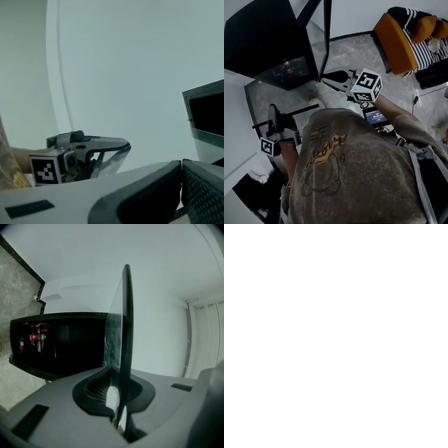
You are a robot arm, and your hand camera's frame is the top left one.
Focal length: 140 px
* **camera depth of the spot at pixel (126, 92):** 1100 mm
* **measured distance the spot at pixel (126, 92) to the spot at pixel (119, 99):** 75 mm
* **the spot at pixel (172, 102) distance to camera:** 1083 mm
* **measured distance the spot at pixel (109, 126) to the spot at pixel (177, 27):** 930 mm
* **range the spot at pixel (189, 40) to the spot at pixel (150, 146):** 845 mm
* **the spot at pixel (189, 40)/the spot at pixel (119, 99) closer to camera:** the spot at pixel (189, 40)
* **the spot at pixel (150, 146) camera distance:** 1094 mm
